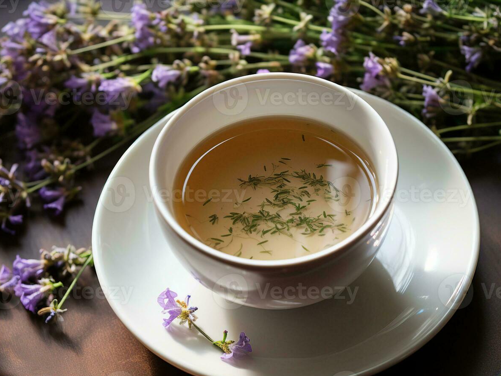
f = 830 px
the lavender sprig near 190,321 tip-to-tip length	4.0 cm
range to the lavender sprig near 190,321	32.1 cm
